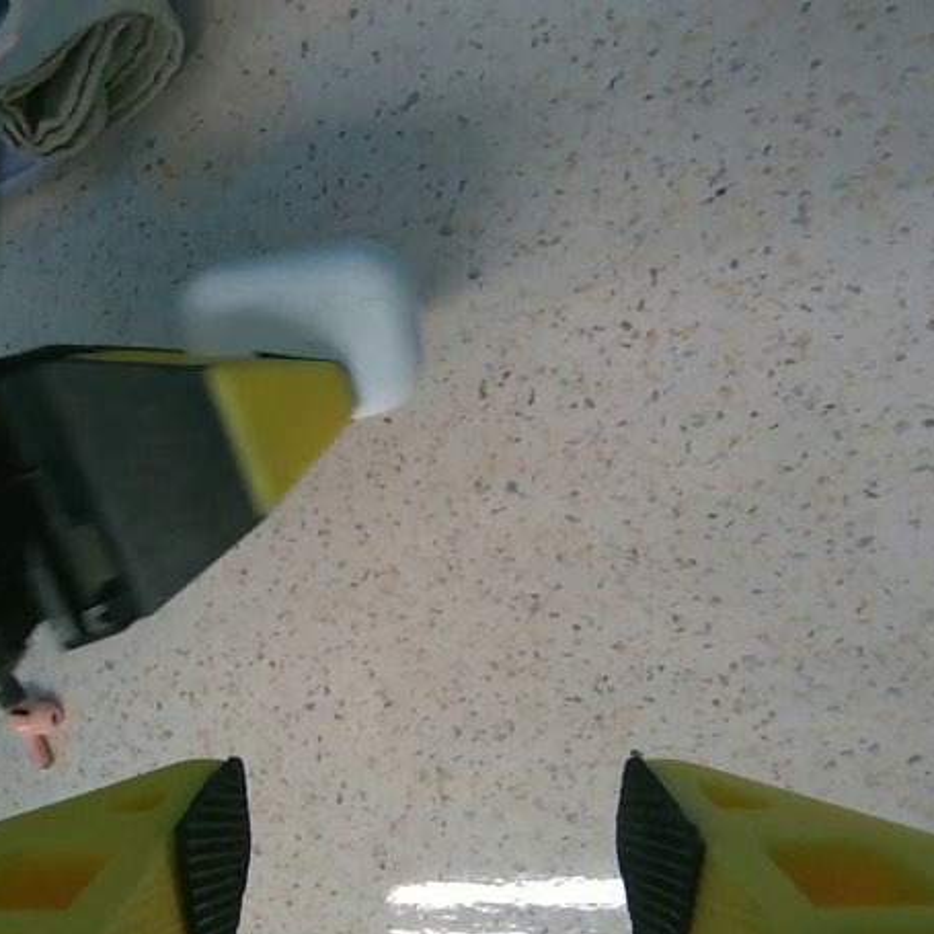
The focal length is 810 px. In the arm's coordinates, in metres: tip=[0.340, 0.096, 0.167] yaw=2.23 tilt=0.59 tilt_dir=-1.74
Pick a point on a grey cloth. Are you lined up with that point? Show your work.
Grey cloth: pixel (85, 62)
Where the gripper would land: (652, 598)
Offset right in the image ≈ -0.169 m
Offset up in the image ≈ 0.172 m
Image right, in the arm's axes = (cos(yaw), sin(yaw)) = (cos(2.23), sin(2.23)) = (-0.612, 0.790)
Image up, in the arm's axes = (-sin(yaw), cos(yaw)) = (-0.790, -0.612)
Move = offset right * image right + offset up * image up = -0.169 * (-0.612, 0.790) + 0.172 * (-0.790, -0.612) = (-0.032, -0.239) m
Target = tip + move = (0.340, 0.096) + (-0.032, -0.239) = (0.308, -0.143) m
Length of the move = sqrt((-0.032)^2 + (-0.239)^2) = 0.241 m
Lined up (within 0.02 m)? 0.241 >= 0.02, so no
